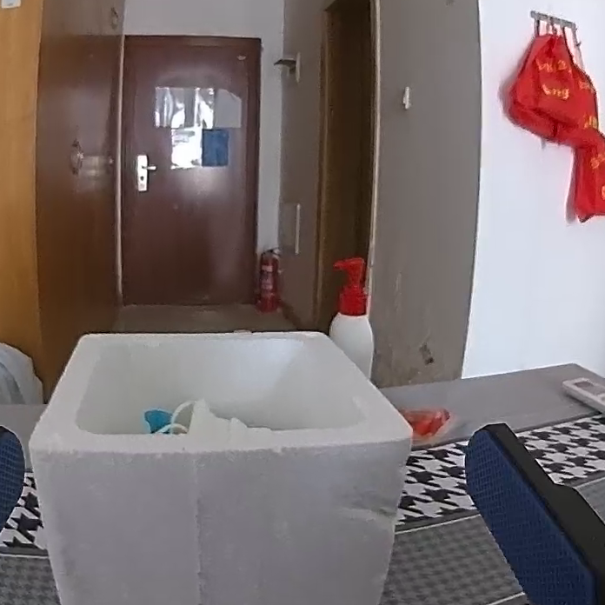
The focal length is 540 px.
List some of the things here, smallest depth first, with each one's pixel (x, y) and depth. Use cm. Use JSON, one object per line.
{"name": "white bottle red pump", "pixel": [351, 330], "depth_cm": 49.0}
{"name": "red plastic wrapper", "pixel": [425, 424], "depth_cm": 53.4}
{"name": "brown door", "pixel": [189, 166], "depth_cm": 388.2}
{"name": "red fire extinguisher", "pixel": [268, 301], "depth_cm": 392.5}

